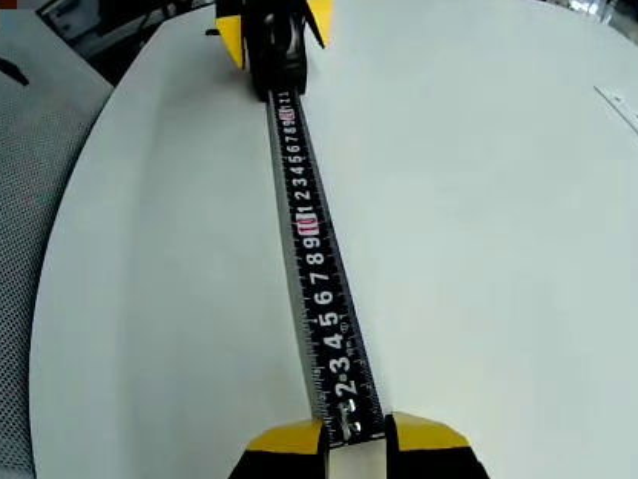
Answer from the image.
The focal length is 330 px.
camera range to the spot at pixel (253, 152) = 8.4 inches
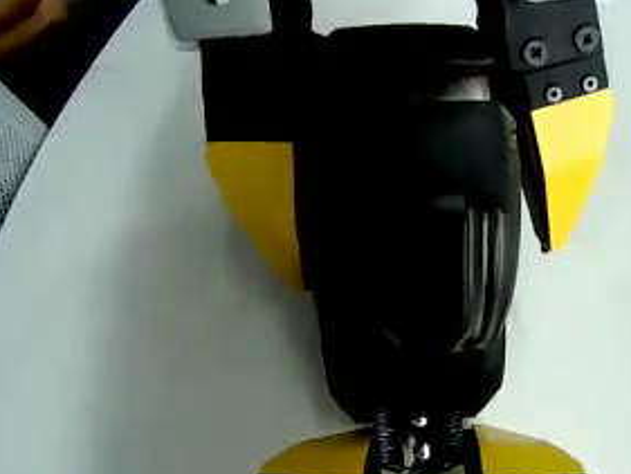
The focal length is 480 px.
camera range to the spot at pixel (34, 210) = 8.7 inches
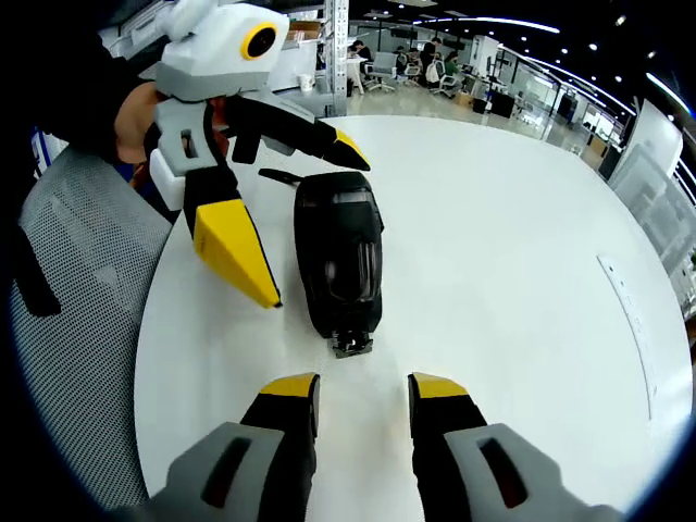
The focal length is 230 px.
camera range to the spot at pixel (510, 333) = 6.1 inches
